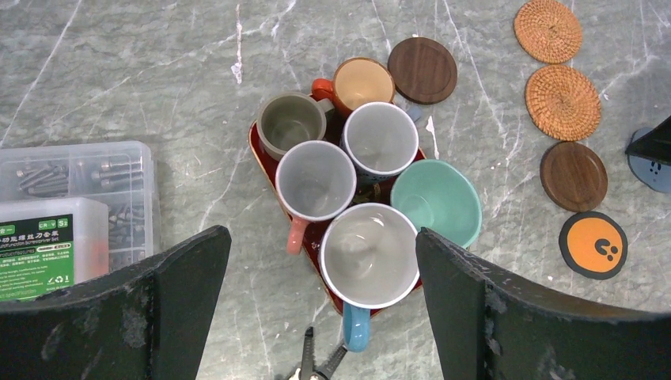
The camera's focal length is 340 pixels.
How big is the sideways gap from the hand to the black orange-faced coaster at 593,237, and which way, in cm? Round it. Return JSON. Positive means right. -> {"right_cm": 32}
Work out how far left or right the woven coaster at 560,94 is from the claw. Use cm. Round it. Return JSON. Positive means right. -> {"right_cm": 30}
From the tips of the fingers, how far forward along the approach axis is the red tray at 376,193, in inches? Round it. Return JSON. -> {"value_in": 6}
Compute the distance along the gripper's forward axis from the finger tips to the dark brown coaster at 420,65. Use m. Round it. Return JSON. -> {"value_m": 0.31}
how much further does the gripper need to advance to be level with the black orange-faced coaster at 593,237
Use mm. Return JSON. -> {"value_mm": 140}
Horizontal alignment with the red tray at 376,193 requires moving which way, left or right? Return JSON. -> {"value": "right"}
